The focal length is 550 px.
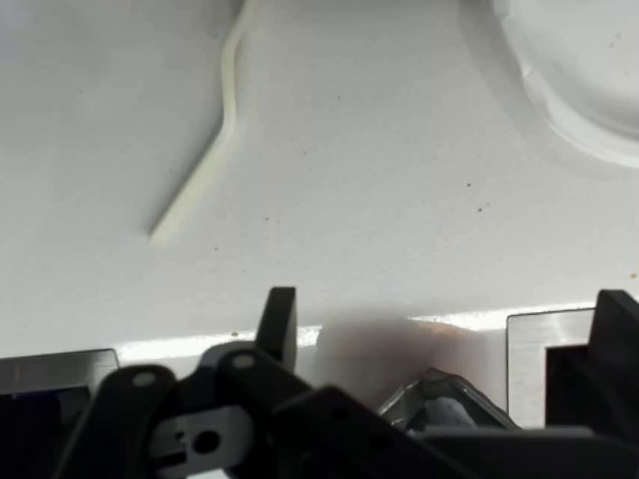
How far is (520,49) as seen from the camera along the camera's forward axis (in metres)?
0.197

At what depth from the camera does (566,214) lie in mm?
230

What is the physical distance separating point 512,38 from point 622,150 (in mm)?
60

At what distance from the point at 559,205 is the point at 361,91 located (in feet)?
0.315

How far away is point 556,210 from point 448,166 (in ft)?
0.165

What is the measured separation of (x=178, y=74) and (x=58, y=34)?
4.8 cm

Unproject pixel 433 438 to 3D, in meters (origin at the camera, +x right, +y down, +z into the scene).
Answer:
(0.019, 0.034, 0.092)

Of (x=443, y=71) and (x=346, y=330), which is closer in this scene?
(x=443, y=71)

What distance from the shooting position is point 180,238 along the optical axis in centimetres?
24.3

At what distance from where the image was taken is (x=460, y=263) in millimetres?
239

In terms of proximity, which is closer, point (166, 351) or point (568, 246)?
point (568, 246)

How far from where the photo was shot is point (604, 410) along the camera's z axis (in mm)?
258

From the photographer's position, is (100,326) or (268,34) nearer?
(268,34)

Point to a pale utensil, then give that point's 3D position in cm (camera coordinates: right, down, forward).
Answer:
(223,123), at (-3.8, -4.6, 22.2)

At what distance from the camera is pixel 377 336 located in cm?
25.3

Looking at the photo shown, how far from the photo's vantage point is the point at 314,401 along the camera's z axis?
0.094 metres

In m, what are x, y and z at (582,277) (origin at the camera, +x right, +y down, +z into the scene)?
(0.116, 0.017, 0.238)

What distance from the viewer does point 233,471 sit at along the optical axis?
115 mm
